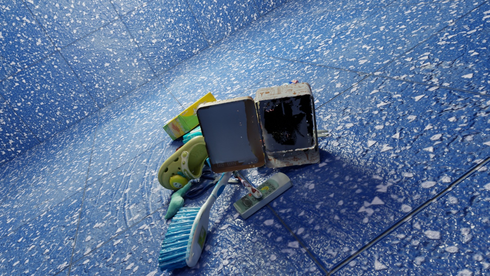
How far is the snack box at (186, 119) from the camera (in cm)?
130.5
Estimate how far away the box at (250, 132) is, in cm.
80.7
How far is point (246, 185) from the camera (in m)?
0.81
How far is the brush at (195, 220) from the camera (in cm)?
79.6
